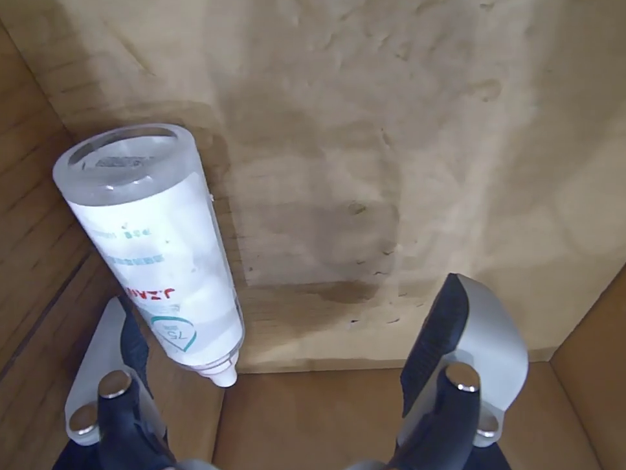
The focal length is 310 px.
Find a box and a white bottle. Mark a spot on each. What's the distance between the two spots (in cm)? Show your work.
Box: at (409, 85), depth: about 10.0 cm
White bottle: at (150, 248), depth: about 10.2 cm
Offset in the image plane: about 10.1 cm
Depth offset = 10.2 - 10.0 = 0.2 cm
Straight-line distance = sqrt(offset in the image plane^2 + depth offset^2) = sqrt(10.1^2 + 0.2^2) = 10.1 cm
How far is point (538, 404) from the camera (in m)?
0.19
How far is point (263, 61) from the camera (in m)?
0.10
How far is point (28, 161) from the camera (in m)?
0.09
